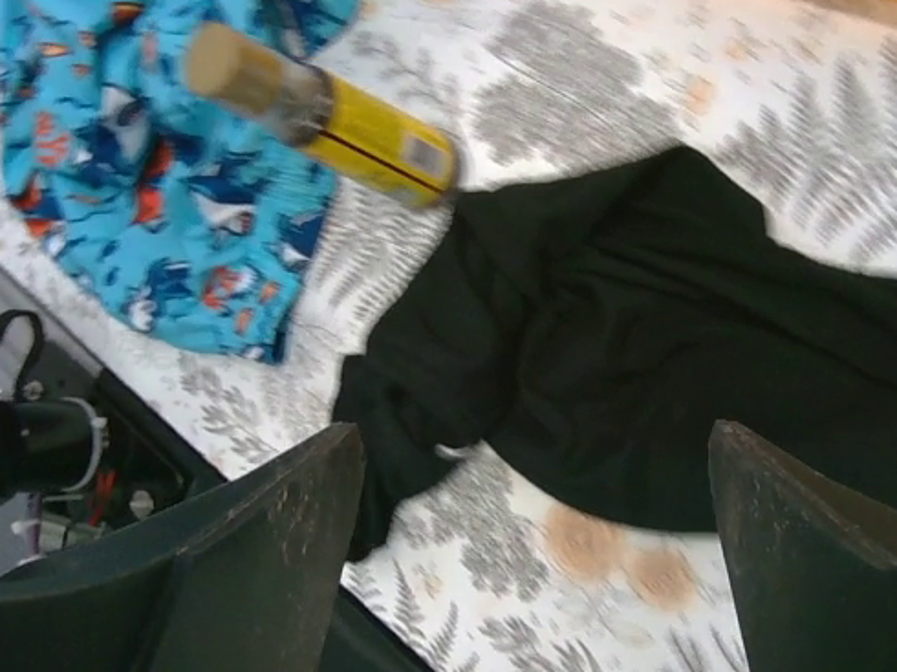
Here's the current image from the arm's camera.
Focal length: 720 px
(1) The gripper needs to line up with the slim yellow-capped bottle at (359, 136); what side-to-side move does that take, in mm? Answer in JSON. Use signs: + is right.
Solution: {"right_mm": -81}
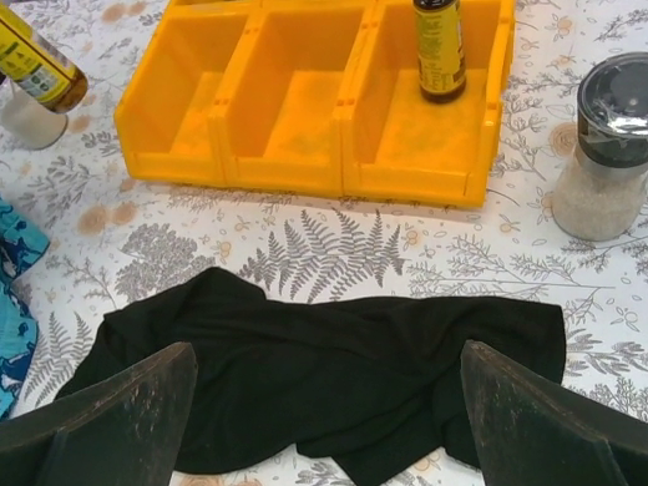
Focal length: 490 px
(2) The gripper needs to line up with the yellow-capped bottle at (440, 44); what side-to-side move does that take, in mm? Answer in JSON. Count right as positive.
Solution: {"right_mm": 92}
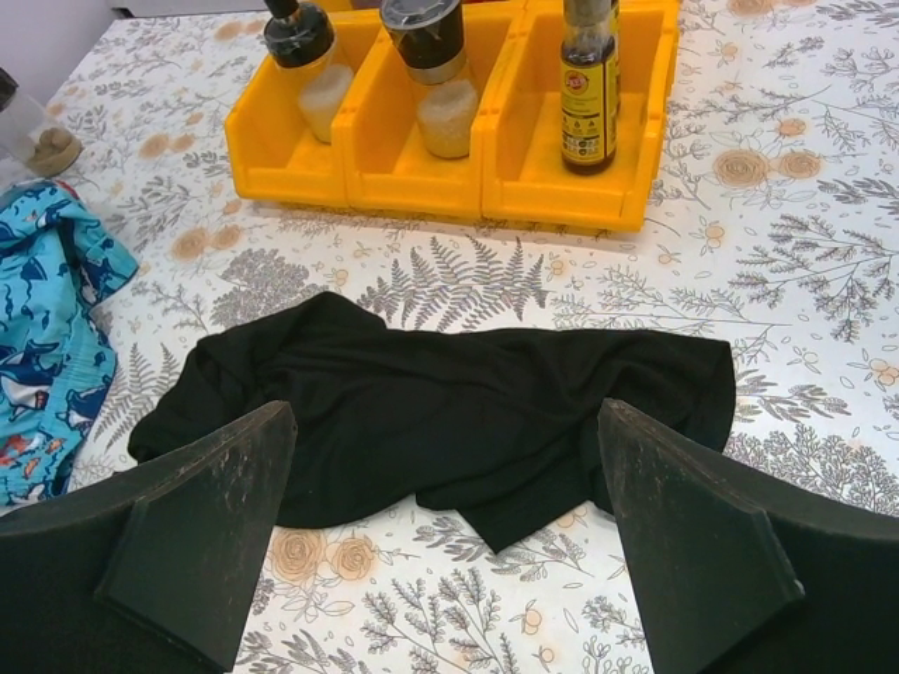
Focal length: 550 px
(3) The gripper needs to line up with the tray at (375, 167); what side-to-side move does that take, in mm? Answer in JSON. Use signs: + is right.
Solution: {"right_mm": -66}
